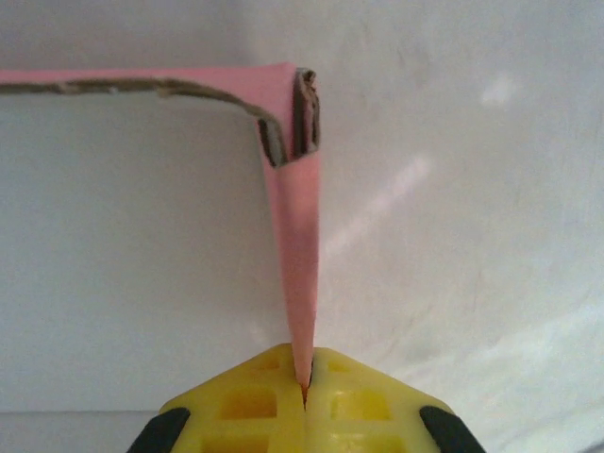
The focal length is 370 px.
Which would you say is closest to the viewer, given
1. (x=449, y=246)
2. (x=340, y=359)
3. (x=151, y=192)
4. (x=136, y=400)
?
(x=340, y=359)

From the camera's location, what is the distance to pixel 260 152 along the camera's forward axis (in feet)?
0.35

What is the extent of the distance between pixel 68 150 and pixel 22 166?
0.047ft

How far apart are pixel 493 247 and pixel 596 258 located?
0.04 m

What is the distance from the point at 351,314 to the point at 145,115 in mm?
98

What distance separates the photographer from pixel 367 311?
142 millimetres

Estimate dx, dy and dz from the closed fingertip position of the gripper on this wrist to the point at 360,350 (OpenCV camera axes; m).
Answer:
(0.025, 0.016, 0.060)

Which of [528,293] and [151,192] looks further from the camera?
[528,293]

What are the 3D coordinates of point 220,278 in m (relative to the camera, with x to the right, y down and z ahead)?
(-0.027, 0.018, 0.128)

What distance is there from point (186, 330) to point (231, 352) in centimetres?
2.1

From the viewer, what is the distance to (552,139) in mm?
113

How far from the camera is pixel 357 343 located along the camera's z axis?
0.495ft

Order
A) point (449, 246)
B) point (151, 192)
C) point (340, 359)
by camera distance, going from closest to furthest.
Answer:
point (340, 359), point (151, 192), point (449, 246)

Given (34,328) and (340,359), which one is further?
(34,328)

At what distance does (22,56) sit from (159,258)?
0.213ft

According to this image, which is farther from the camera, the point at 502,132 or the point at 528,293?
the point at 528,293

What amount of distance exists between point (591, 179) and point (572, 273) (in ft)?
0.13

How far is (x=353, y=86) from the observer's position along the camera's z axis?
100 mm

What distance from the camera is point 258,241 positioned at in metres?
0.12

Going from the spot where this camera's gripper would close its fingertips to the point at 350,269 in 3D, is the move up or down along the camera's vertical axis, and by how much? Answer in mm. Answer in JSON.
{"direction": "up", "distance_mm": 20}

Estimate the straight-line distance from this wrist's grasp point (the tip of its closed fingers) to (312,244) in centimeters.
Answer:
4.0

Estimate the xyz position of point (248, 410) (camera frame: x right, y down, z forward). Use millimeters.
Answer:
(-10, 36, 73)

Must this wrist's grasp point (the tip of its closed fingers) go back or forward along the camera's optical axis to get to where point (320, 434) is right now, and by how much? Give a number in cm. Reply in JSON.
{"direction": "back", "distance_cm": 3.6}

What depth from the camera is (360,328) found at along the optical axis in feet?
0.48

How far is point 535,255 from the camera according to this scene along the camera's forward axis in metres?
0.14

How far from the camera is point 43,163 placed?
0.338ft

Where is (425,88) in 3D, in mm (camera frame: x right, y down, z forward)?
(35, -39, 102)
